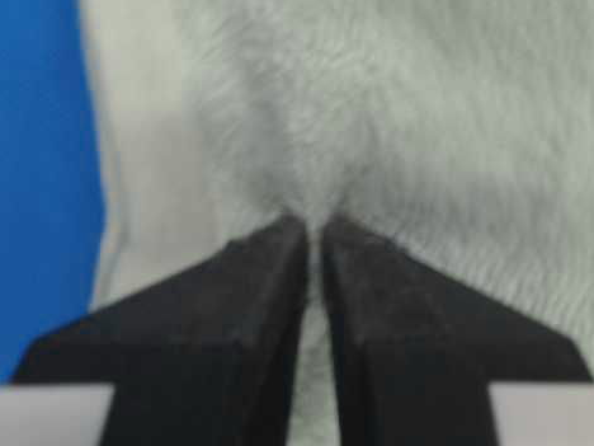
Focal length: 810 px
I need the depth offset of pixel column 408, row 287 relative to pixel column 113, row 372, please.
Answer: 0.026 meters
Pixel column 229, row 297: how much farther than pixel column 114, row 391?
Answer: 0.023 meters
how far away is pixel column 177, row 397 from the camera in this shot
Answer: 0.073 meters
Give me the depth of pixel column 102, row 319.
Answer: 0.089 meters
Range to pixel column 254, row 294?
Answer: 0.099 meters
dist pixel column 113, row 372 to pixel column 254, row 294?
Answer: 0.026 meters
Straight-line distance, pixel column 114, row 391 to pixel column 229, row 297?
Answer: 0.025 meters
